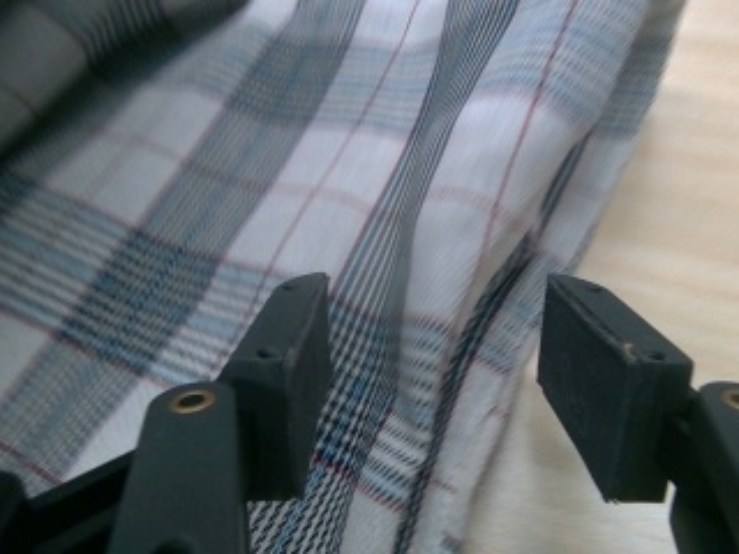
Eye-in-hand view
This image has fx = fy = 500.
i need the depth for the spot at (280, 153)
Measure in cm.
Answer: 18.2 centimetres.
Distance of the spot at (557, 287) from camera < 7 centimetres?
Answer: No.
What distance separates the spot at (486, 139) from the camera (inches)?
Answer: 4.7 inches.
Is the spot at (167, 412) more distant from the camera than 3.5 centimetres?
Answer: Yes.
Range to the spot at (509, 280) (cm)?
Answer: 12.1 centimetres.
